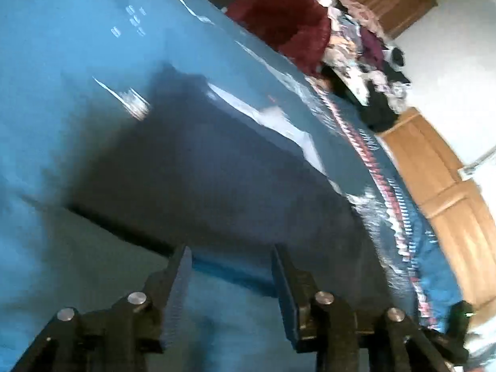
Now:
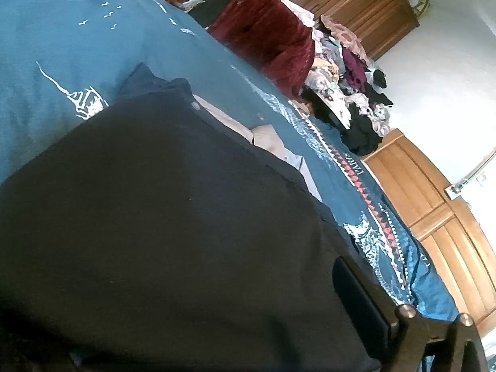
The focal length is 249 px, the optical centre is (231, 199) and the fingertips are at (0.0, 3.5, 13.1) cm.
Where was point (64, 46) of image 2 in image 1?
[99, 52]
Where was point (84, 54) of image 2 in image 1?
[118, 57]
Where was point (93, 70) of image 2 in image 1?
[129, 72]
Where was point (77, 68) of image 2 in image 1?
[117, 73]
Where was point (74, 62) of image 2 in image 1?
[113, 69]
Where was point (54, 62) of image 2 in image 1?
[96, 70]
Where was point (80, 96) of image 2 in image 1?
[124, 95]
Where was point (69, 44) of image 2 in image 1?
[102, 49]
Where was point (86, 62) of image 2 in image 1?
[121, 65]
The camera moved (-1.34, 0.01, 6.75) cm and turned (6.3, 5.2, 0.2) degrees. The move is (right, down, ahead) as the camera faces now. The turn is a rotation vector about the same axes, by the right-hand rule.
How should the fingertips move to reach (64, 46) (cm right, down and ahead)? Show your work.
In image 1: (99, 52)
Lens distortion: too large to triangulate
Depth by eye ≈ 16.5 cm
Right of the camera ≈ -16.2 cm
Down from the camera ≈ -14.9 cm
Offset = (right, down, depth) - fingertips = (-16.2, -14.9, 16.5) - (0.0, 3.5, 13.1) = (-16.2, -18.4, 3.4) cm
Between the fingers? no
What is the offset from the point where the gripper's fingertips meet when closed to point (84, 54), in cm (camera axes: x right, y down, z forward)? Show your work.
In image 1: (118, 57)
Lens distortion: too large to triangulate
Depth by eye ≈ 18.5 cm
Right of the camera ≈ -14.7 cm
Down from the camera ≈ -14.6 cm
Offset = (right, down, depth) - fingertips = (-14.7, -14.6, 18.5) - (0.0, 3.5, 13.1) = (-14.7, -18.1, 5.4) cm
Between the fingers? no
